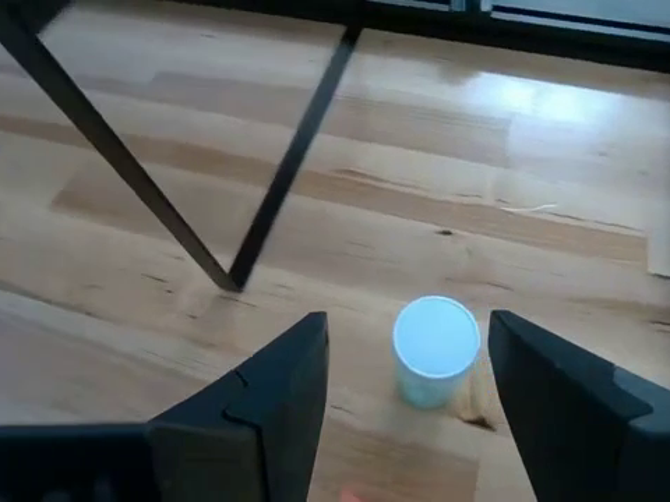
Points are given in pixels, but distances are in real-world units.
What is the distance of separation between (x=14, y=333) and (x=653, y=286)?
0.981ft

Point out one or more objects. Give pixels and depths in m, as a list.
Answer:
- white cap [437,353]: 0.131 m

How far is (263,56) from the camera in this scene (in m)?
0.302

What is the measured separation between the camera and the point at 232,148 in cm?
26.4

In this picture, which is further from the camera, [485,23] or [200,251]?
[485,23]

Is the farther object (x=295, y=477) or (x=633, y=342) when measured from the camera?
(x=633, y=342)

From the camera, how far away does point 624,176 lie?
0.226m

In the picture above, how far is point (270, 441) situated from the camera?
0.063 meters

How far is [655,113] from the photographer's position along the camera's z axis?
9.63 inches

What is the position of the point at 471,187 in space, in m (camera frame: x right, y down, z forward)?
(0.072, -0.034, 0.233)

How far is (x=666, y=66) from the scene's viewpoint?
9.97 inches

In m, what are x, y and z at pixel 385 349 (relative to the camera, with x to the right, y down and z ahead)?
(0.023, 0.043, 0.196)

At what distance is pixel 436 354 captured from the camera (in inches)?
5.15

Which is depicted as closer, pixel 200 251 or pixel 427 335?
pixel 427 335

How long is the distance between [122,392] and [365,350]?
106mm

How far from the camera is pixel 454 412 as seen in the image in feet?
0.592

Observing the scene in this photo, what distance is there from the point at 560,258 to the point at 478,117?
9.8cm

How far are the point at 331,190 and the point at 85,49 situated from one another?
8.53 inches
